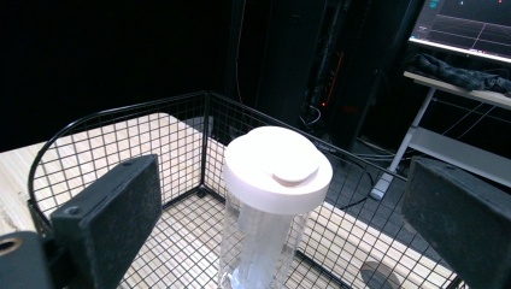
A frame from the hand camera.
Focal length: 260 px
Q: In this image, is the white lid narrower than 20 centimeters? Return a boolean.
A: true
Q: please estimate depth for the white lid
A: about 17.4 centimeters
